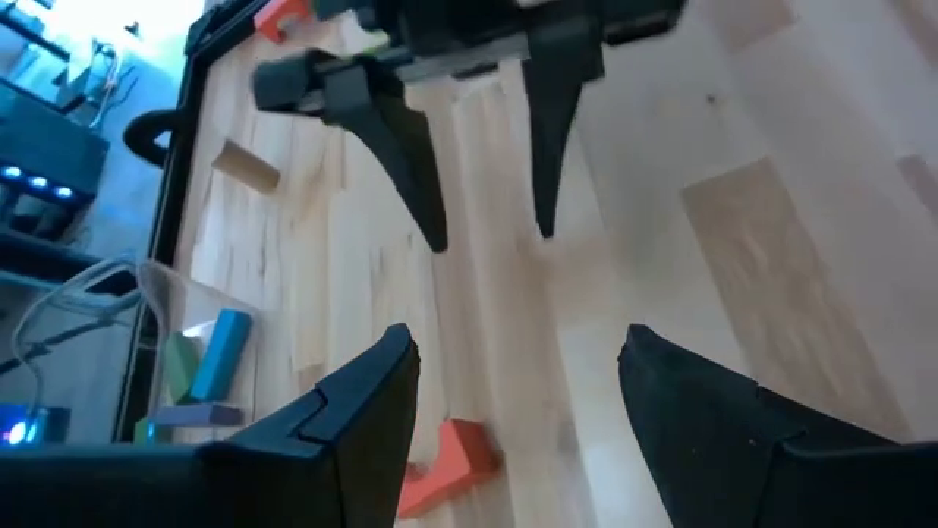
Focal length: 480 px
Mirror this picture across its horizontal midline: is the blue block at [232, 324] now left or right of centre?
left
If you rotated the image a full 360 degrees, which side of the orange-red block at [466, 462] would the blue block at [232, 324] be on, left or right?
left
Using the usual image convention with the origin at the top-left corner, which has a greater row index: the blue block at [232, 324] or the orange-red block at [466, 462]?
the orange-red block
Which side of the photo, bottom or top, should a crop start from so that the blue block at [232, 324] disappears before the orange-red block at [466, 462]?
top
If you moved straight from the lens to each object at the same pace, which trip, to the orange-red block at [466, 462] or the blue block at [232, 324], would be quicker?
the orange-red block
